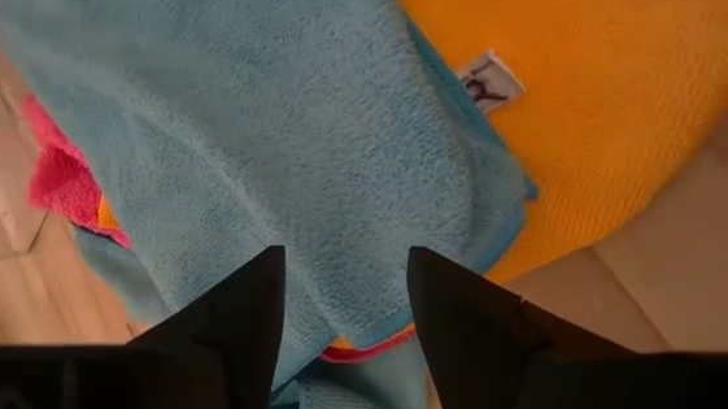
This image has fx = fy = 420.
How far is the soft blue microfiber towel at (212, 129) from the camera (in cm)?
17.4
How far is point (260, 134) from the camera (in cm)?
15.8
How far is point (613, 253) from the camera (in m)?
0.150
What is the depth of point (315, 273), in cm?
14.0
